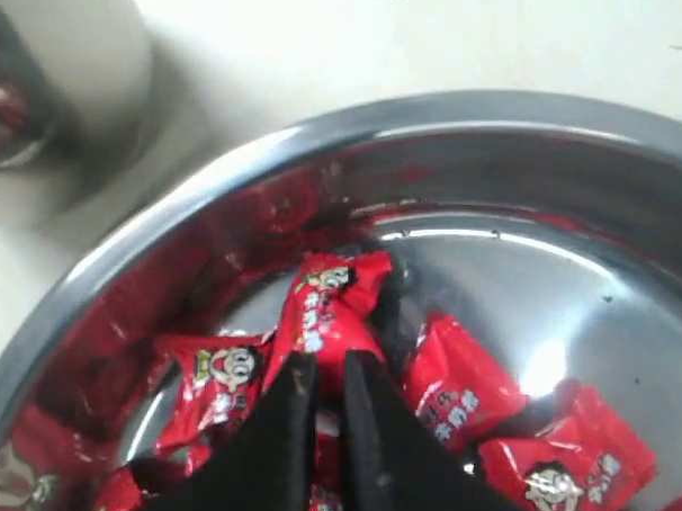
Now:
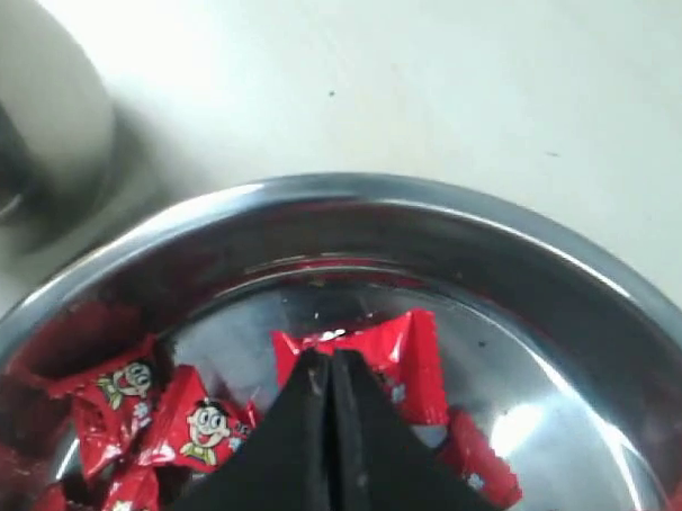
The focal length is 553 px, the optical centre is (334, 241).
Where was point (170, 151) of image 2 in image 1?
[219, 83]
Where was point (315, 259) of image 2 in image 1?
[401, 206]
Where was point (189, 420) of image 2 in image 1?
hidden
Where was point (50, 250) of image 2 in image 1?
[92, 208]
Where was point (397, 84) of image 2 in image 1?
out of view
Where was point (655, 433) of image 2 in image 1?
out of view
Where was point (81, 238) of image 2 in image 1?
[126, 192]
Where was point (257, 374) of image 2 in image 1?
hidden
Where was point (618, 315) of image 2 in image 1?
out of view
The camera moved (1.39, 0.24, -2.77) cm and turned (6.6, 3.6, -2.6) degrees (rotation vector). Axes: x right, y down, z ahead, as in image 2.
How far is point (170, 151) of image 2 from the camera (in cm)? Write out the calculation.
Same point in image 1: (219, 83)
Lens distortion: small
Without the rotation = (219, 83) rotated by (-6.6, -3.6, 2.6) degrees = (192, 142)
Disparity in x = 192 - 170 = 22 px
Pixels from centre = 192 - 334 = -142 px
Depth = (focal length * move right - pixels from centre * move ahead) / disparity = (553 * 1.39 - (-142) * (-2.77)) / 22 = (768.67 - 393.34) / 22 = 375.33 / 22 = 17.1 cm
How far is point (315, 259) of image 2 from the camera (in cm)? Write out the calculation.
Same point in image 1: (401, 206)
Lens distortion: small
Without the rotation = (401, 206) rotated by (-6.6, -3.6, 2.6) degrees = (366, 272)
Disparity in x = 366 - 315 = 51 px
Pixels from centre = 366 - 334 = 32 px
Depth = (focal length * move right - pixels from centre * move ahead) / disparity = (553 * 1.39 - 32 * (-2.77)) / 51 = (768.67 - (-88.64)) / 51 = 857.31 / 51 = 16.8 cm
